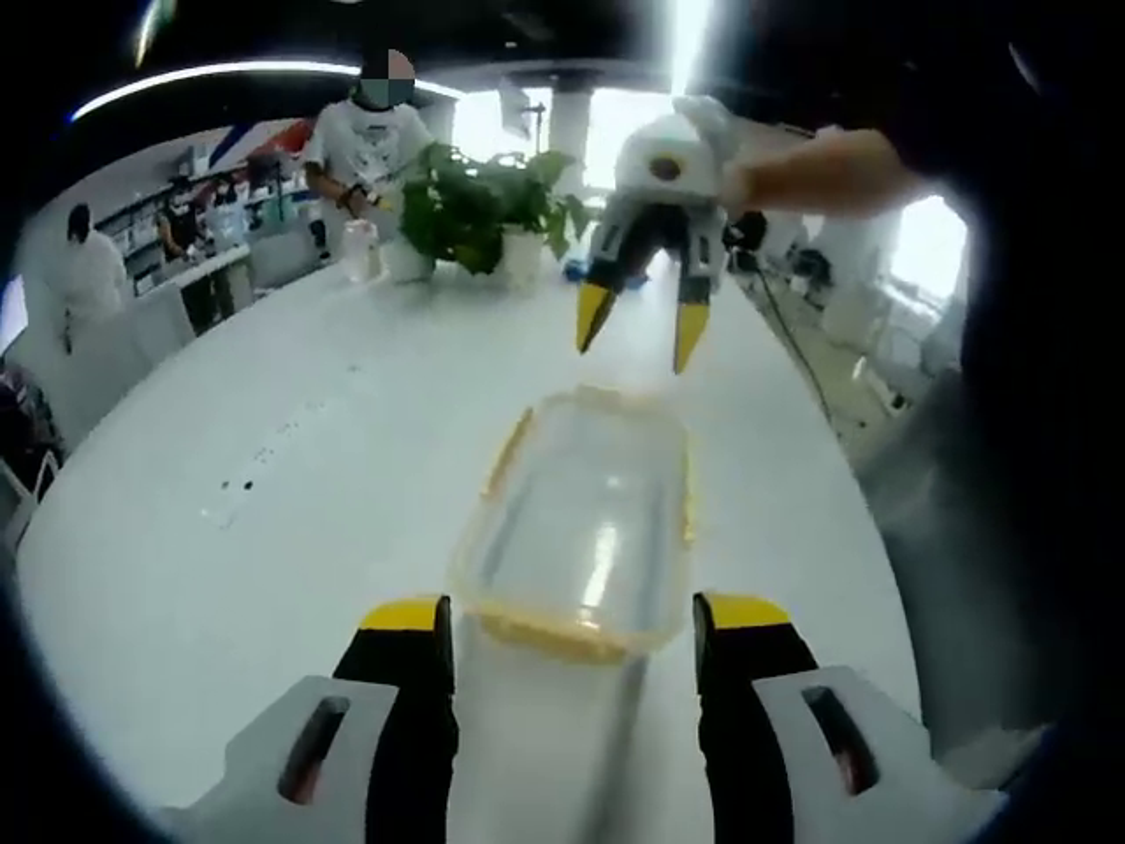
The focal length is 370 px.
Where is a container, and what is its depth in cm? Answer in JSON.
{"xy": [572, 554], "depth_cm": 24.5}
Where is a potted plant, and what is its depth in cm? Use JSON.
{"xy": [482, 215], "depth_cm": 54.7}
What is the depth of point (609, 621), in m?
0.204
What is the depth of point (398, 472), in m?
0.289
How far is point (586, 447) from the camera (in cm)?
33.5
